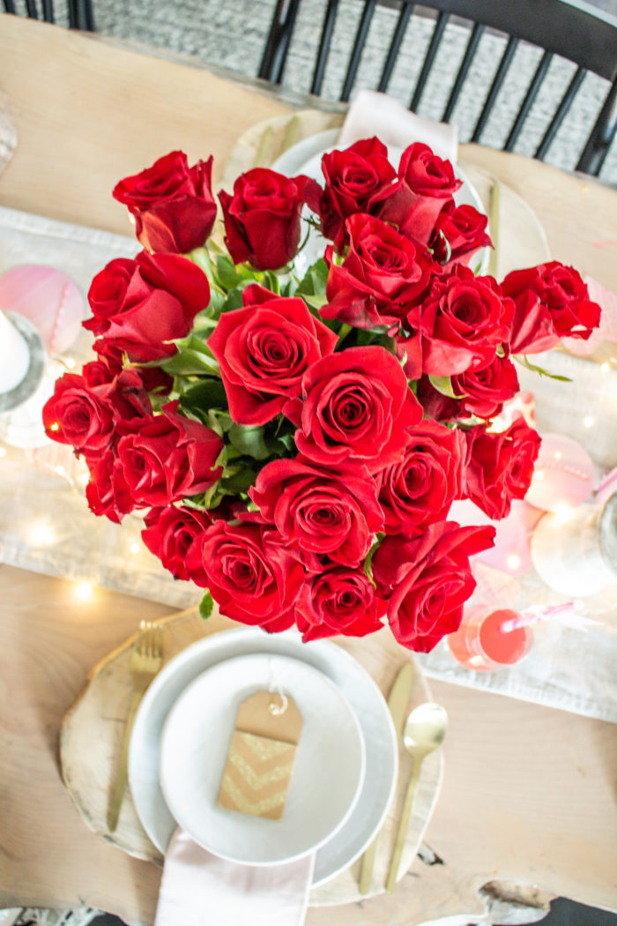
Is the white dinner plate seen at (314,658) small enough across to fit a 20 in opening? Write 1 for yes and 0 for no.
1
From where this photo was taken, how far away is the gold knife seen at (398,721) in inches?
30.7
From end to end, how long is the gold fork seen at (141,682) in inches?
8.0
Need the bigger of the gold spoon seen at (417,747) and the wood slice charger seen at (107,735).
wood slice charger
